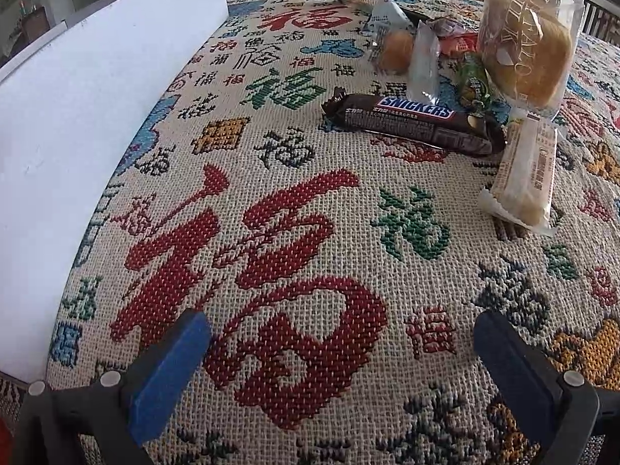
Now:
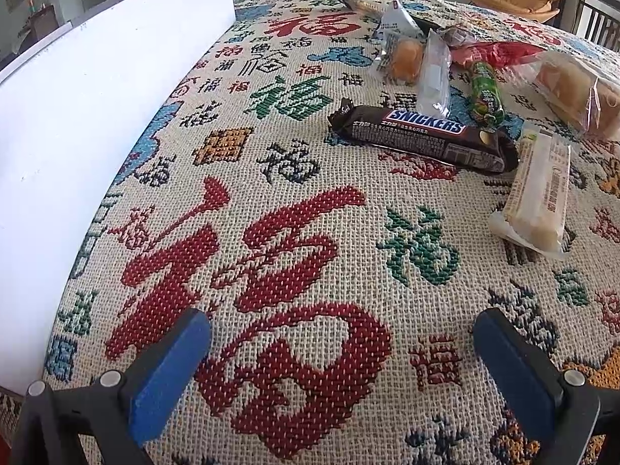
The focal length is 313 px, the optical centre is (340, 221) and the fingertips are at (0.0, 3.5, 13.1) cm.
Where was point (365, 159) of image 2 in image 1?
[358, 144]
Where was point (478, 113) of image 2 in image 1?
[466, 99]
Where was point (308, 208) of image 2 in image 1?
[305, 190]
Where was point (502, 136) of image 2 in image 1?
[489, 120]
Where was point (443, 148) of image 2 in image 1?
[433, 132]
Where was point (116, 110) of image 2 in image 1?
[116, 103]
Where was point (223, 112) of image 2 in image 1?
[220, 103]
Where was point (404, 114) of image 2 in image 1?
[395, 101]
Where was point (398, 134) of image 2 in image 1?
[389, 119]
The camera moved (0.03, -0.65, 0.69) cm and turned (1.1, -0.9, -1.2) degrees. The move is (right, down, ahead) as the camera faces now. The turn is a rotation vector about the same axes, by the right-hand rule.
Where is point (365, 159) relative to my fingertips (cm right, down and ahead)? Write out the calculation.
Match in image 1: (358, 144)
Lens distortion: small
With the camera's turn undone = (358, 144) rotated by (-1.1, 0.9, 1.2) degrees = (364, 151)
Disparity in y = 151 - 159 = -8 px, too small to triangulate
Depth: about 16.8 cm
Right of the camera = (x - centre x) * depth / focal length = (365 - 340) * 16.8 / 313 = 1.3 cm
Down from the camera = (y - centre y) * depth / focal length = (159 - 221) * 16.8 / 313 = -3.3 cm
From the fingertips = (right, down, depth) - fingertips = (1.3, -3.3, 16.8) - (0.0, 3.5, 13.1) = (1.3, -6.8, 3.7) cm
Between the fingers? no
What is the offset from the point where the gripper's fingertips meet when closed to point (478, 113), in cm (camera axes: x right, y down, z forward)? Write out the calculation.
Match in image 1: (466, 99)
Lens distortion: too large to triangulate
Depth: about 18.3 cm
Right of the camera: about 9.1 cm
Down from the camera: about -7.2 cm
From the fingertips = (right, down, depth) - fingertips = (9.1, -7.2, 18.3) - (0.0, 3.5, 13.1) = (9.1, -10.7, 5.2) cm
Between the fingers? no
